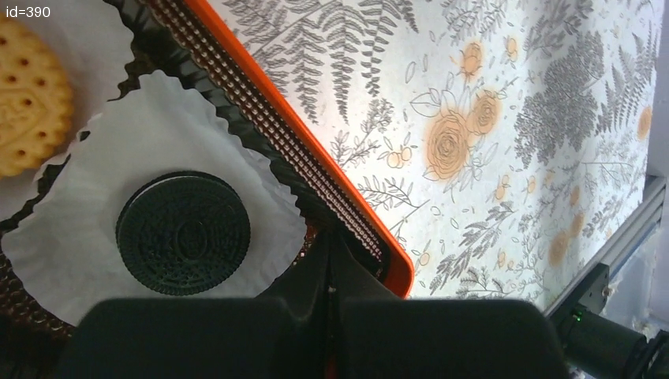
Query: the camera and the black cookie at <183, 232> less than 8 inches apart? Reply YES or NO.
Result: YES.
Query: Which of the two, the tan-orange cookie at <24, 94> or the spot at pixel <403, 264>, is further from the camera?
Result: spot at pixel <403, 264>
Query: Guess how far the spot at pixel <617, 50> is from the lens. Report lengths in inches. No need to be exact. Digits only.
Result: 13
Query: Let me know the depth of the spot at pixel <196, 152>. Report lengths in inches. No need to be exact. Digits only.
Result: 5
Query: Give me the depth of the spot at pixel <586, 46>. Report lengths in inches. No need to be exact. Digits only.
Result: 12
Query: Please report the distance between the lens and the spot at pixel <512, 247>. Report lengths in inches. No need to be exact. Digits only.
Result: 12
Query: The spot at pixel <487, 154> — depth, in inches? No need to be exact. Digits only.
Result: 10
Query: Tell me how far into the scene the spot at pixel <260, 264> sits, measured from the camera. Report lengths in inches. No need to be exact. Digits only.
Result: 6
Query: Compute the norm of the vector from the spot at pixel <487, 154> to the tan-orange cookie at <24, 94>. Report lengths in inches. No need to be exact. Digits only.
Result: 10
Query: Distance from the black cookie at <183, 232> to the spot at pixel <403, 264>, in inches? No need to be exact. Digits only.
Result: 3
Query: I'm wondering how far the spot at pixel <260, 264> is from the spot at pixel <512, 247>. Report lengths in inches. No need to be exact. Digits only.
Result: 9
